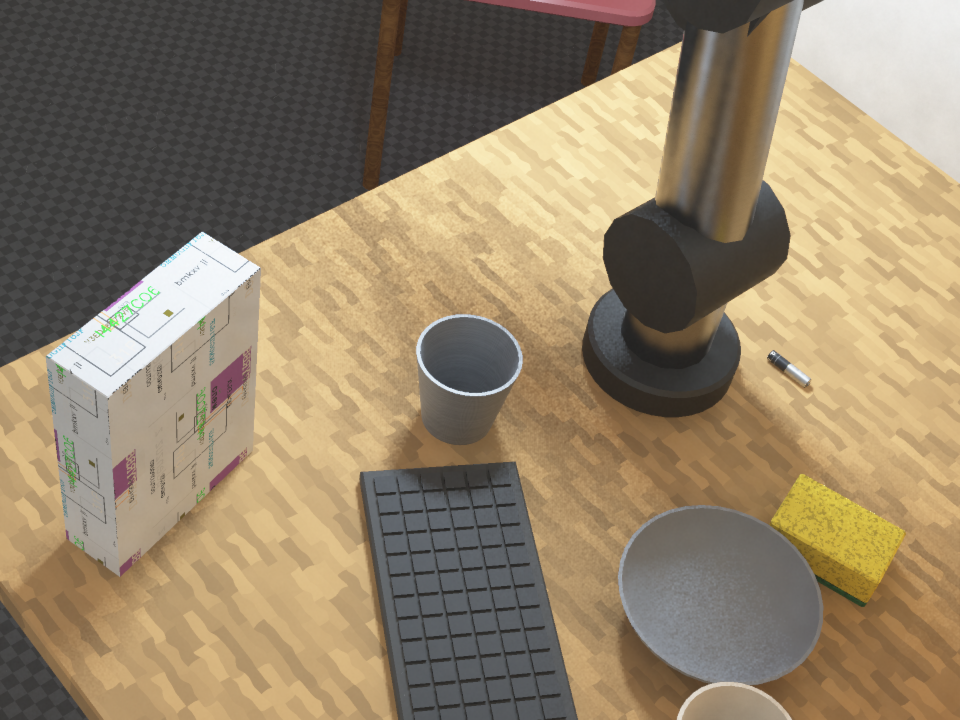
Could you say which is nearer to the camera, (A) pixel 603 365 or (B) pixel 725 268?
(B) pixel 725 268

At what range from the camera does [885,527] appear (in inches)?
49.22

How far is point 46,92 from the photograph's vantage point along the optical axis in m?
2.759

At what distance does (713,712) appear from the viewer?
1.072 meters

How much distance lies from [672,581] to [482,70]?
6.222 feet

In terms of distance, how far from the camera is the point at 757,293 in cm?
145.9

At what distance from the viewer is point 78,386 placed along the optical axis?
1016 millimetres

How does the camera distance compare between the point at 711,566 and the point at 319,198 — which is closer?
the point at 711,566

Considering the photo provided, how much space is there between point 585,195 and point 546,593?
18.59 inches

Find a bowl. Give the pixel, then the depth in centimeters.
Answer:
[720, 595], 122.7 centimeters

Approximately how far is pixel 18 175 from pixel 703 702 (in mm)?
1900

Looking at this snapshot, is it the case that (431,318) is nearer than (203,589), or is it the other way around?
(203,589)

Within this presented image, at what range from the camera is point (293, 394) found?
1303 mm

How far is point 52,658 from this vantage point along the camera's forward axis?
112.1 cm

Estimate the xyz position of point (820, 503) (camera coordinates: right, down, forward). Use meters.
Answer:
(0.278, 0.117, 1.257)

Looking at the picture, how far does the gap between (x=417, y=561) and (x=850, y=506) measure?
36.0cm

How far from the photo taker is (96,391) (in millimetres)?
1006

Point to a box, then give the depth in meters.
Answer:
[156,400], 1.064 meters

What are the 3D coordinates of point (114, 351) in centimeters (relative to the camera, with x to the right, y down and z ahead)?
(-24.4, -0.6, 102.7)
